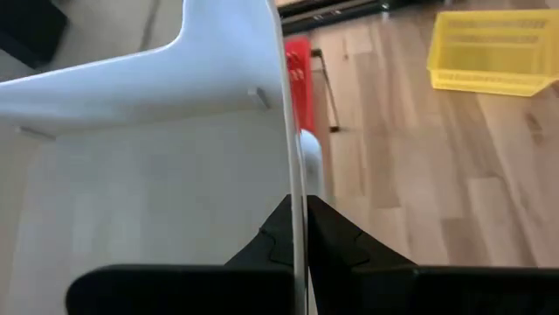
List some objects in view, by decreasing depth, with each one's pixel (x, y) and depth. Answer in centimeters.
yellow plastic basket: [515, 52], 42.1 cm
red plastic object: [298, 49], 30.3 cm

